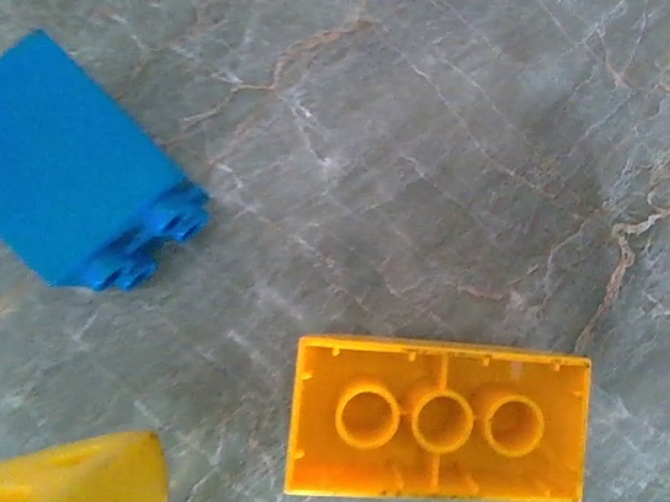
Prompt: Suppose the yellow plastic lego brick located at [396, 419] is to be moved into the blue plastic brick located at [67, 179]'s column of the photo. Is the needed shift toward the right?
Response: no

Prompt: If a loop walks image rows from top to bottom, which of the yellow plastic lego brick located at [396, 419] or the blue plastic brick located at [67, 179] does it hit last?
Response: the yellow plastic lego brick

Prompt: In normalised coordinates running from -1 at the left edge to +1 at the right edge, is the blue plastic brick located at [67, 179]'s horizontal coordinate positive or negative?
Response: negative

